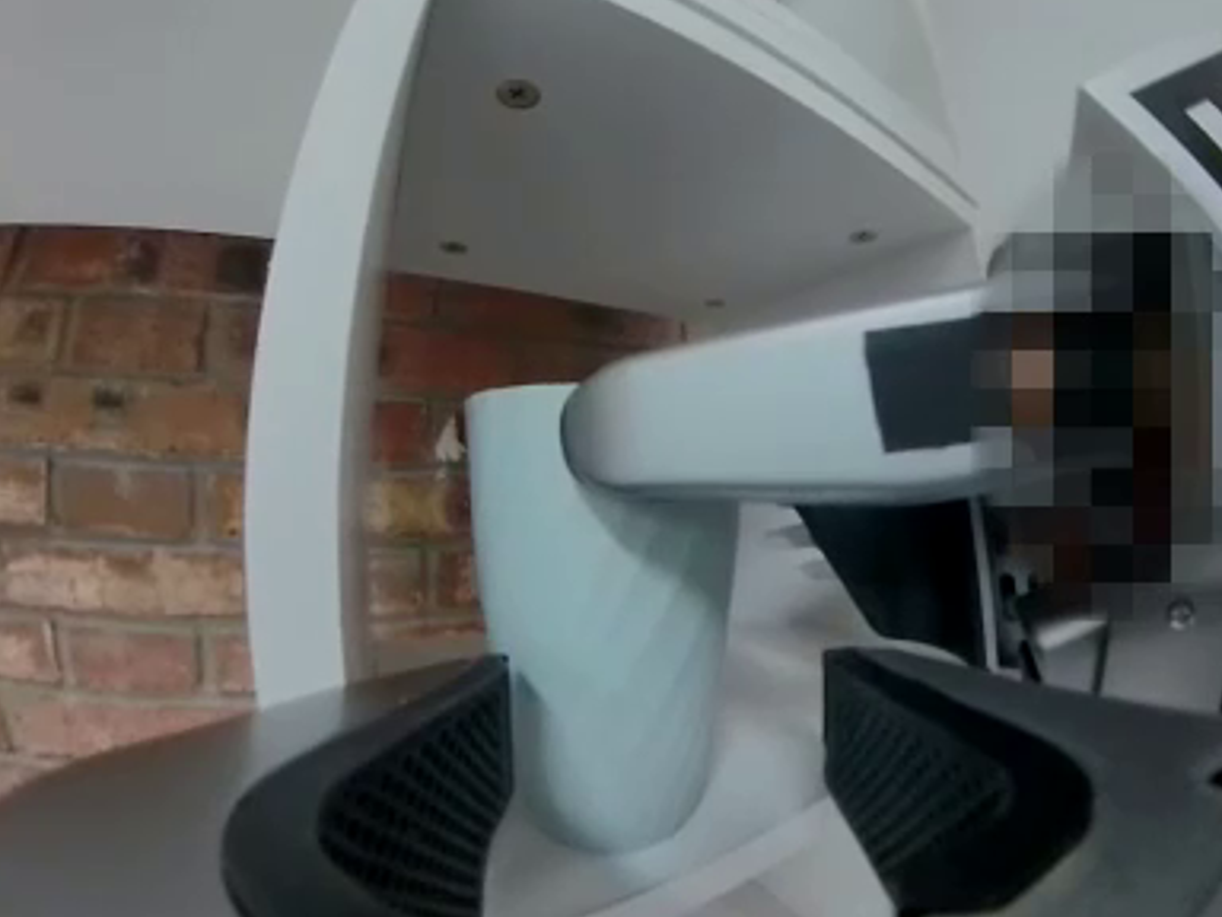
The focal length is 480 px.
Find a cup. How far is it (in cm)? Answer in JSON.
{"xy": [606, 590], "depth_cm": 9.7}
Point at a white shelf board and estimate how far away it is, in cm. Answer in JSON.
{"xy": [679, 173], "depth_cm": 18.9}
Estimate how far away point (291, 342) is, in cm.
6.7
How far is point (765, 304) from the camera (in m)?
0.343
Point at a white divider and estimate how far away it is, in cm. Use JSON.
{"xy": [316, 342], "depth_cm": 6.9}
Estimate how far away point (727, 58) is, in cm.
12.7
